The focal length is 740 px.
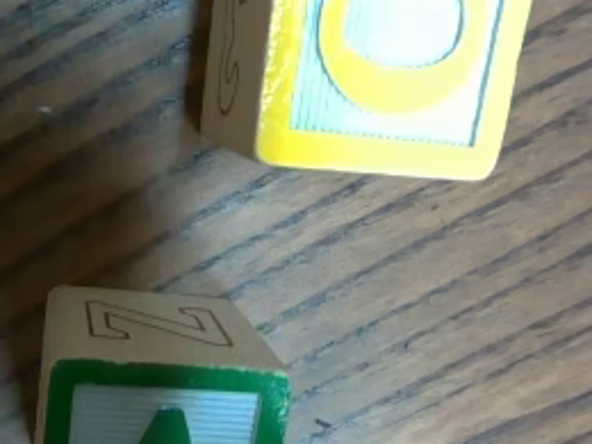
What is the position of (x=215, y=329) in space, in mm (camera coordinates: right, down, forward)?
(-11, 15, 101)

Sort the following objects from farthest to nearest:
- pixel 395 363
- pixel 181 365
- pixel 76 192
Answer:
pixel 395 363
pixel 76 192
pixel 181 365

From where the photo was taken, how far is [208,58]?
10.7cm

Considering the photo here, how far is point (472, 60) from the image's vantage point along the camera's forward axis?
0.09m

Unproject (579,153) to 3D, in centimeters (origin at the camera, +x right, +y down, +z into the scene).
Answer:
(4.5, -1.1, 13.2)

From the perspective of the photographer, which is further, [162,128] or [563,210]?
[563,210]

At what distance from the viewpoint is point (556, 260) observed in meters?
0.14

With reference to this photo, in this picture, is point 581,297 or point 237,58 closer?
point 237,58

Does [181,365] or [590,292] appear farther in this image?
[590,292]

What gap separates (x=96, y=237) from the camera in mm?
109

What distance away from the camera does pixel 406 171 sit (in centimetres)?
9.0

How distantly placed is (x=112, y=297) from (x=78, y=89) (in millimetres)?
31

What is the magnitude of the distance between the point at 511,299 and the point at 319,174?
0.134ft

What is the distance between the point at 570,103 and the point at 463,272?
0.102ft

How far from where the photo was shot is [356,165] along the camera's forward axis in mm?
88

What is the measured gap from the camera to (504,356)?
5.34 inches

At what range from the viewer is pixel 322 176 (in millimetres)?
119

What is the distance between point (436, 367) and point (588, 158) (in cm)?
4.2

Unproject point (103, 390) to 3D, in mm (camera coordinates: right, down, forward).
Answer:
(-22, 20, 83)

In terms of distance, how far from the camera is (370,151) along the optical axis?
88 millimetres

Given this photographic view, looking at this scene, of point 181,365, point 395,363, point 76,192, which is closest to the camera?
point 181,365

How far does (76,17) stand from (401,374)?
0.256 feet

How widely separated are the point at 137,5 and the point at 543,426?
0.331ft
